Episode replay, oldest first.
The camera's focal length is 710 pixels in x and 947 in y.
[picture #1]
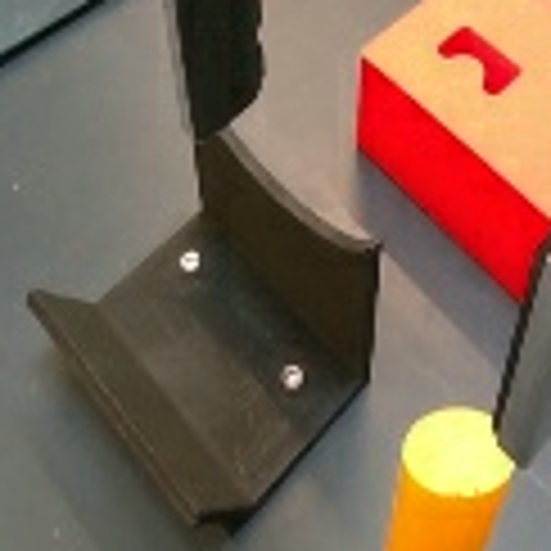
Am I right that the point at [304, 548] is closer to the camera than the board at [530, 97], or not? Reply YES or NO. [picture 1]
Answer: YES
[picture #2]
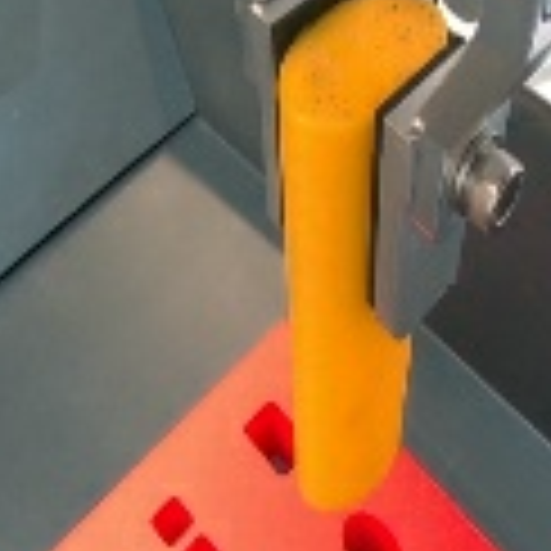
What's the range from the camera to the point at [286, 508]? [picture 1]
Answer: Estimated at 12.1 in.
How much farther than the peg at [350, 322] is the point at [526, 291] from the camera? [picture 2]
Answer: Roughly 11.0 in farther from the camera.
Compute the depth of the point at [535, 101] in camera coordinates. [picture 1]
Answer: It's about 14.1 in away.
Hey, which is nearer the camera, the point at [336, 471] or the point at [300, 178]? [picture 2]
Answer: It's the point at [300, 178].
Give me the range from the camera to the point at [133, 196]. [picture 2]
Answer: About 22.8 in.
